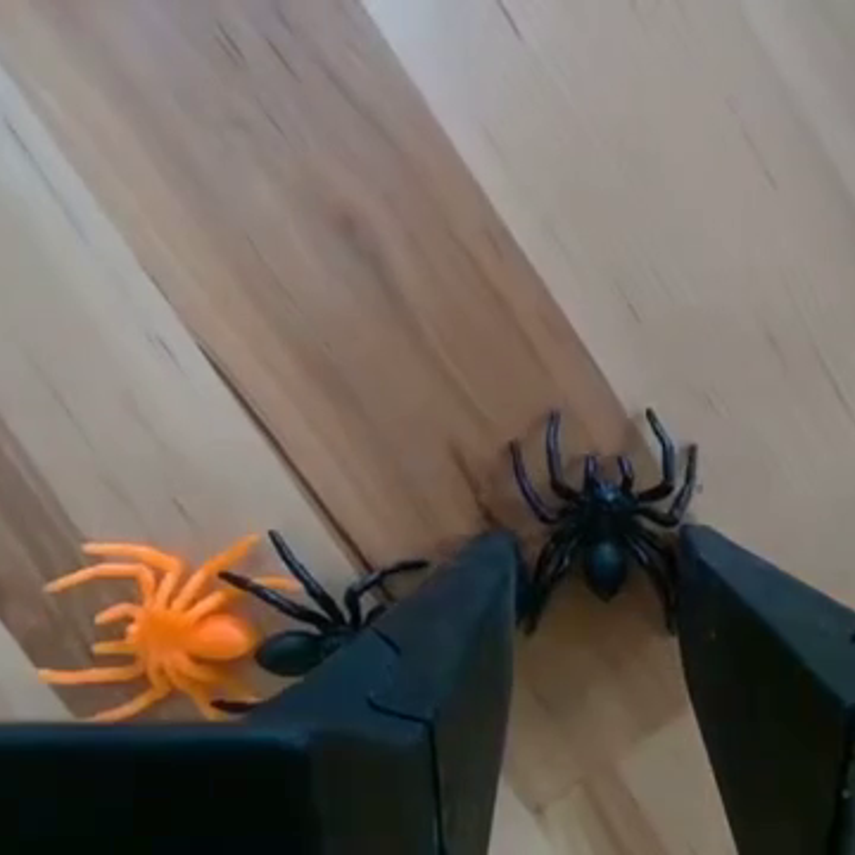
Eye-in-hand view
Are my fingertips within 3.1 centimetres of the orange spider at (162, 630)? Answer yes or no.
No
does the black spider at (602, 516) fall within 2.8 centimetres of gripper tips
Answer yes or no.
Yes
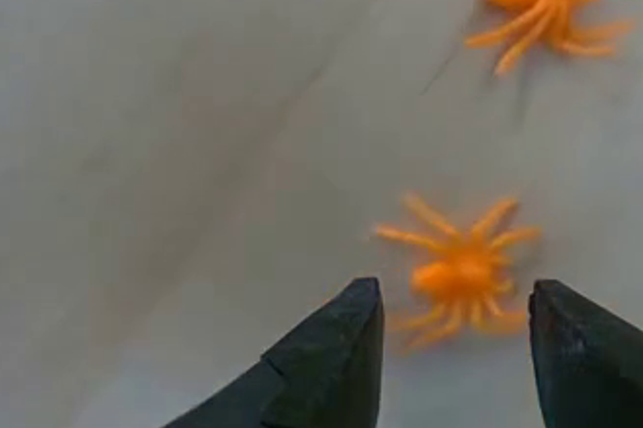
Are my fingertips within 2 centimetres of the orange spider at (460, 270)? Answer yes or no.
Yes
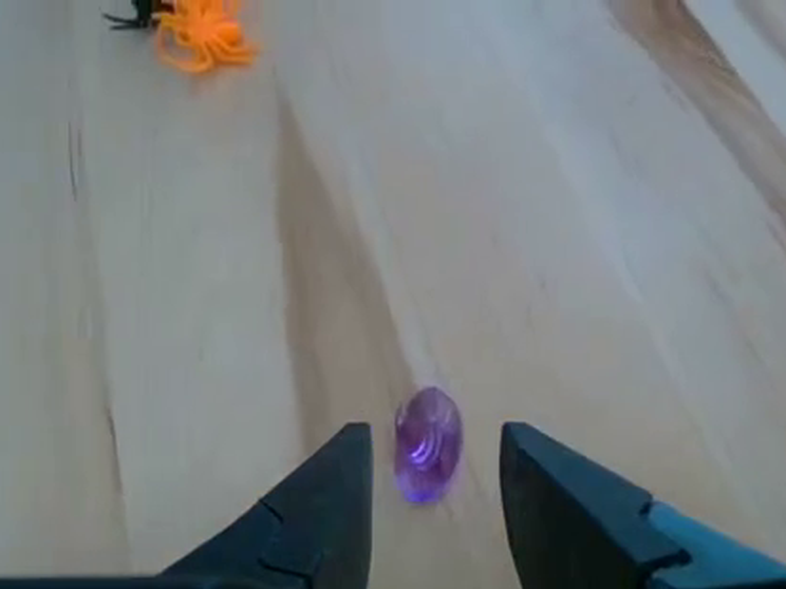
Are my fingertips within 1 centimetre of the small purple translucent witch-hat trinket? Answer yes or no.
No
